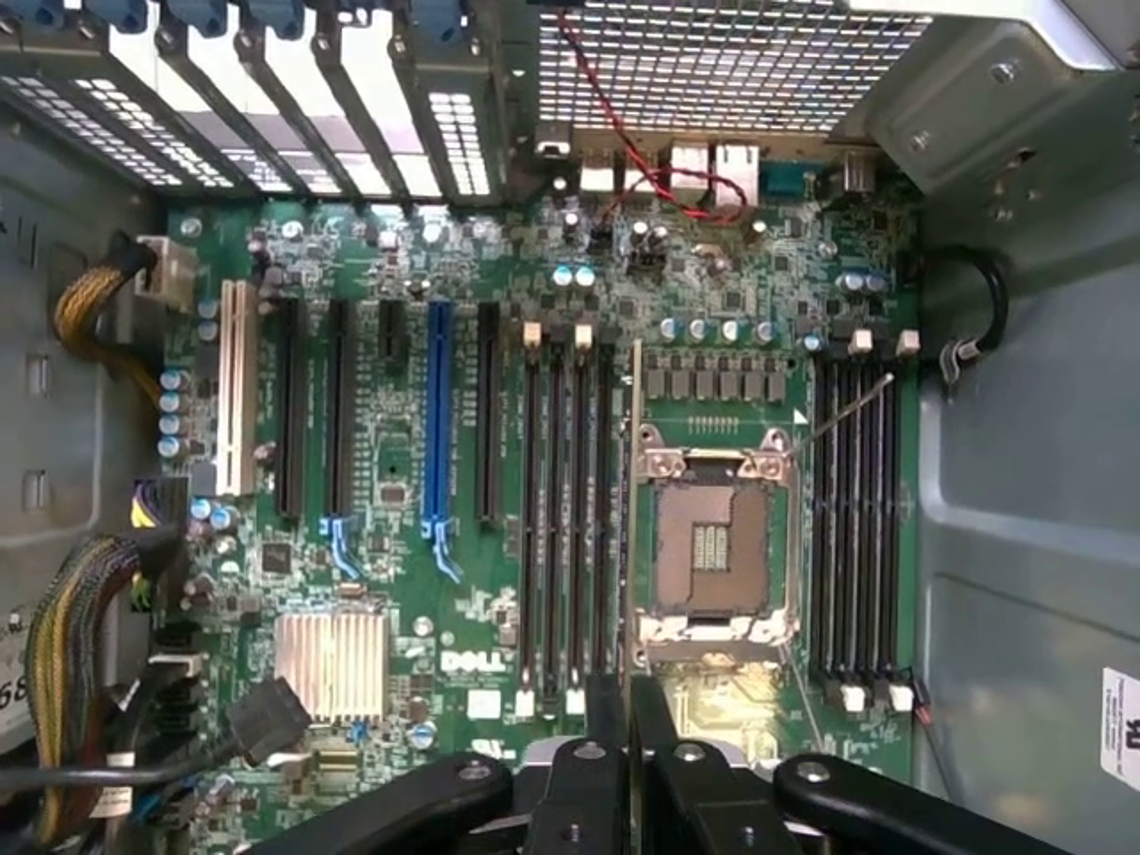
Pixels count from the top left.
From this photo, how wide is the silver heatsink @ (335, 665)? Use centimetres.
about 4.5 cm

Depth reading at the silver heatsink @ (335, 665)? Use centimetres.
about 28.7 cm

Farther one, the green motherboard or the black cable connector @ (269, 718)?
the green motherboard

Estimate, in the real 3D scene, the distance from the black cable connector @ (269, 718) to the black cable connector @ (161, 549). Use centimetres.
about 6.9 cm

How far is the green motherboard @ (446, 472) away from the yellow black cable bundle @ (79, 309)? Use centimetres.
about 13.8 cm

